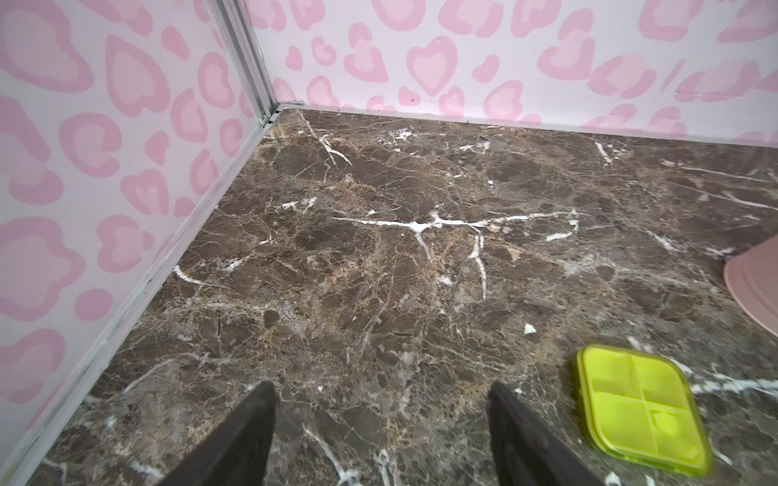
Operator: To line the tool tip up with the yellow-green lid, do you move up or down in the image?
Robot: down
Operator: What side-to-side motion aligns the claw with the yellow-green lid? Round it.
Robot: 18 cm right
Operator: Along the line the hand is pointing, how far ahead of the fingertips does the yellow-green lid lie? Round it.
Robot: roughly 5 cm
